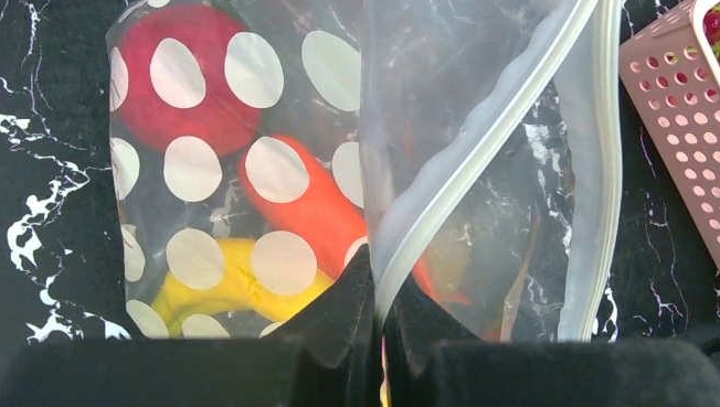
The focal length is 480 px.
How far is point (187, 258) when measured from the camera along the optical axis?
194mm

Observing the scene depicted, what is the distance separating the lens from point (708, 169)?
0.304m

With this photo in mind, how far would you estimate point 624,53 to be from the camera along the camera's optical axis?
0.313 meters

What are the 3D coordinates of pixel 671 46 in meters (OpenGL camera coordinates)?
(0.188, 0.094, -0.274)

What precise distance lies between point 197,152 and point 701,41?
0.894ft

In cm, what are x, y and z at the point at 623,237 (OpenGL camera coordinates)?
(20.0, -2.6, -34.9)

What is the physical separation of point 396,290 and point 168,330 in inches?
5.14

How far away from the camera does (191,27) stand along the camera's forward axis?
7.30 inches

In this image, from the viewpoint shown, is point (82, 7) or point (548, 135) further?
point (548, 135)

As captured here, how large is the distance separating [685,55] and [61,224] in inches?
14.74

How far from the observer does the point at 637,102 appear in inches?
12.85

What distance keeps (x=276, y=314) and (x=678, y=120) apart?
28.7cm

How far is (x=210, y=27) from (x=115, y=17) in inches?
5.05

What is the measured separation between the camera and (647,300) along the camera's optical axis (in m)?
0.357

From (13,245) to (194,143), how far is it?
0.527 feet

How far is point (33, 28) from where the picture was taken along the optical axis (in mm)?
269

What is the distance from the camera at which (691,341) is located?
1.207ft

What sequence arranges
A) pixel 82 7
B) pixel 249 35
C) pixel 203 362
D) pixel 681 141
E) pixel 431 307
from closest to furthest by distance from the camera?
pixel 203 362 → pixel 431 307 → pixel 249 35 → pixel 82 7 → pixel 681 141

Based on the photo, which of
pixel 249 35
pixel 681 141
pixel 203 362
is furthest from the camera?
pixel 681 141

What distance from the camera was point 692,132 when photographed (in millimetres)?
297

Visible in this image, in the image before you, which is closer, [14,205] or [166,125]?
[166,125]

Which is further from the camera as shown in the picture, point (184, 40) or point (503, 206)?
point (503, 206)

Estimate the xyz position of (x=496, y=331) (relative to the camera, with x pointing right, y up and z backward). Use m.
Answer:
(0.097, -0.090, -0.332)
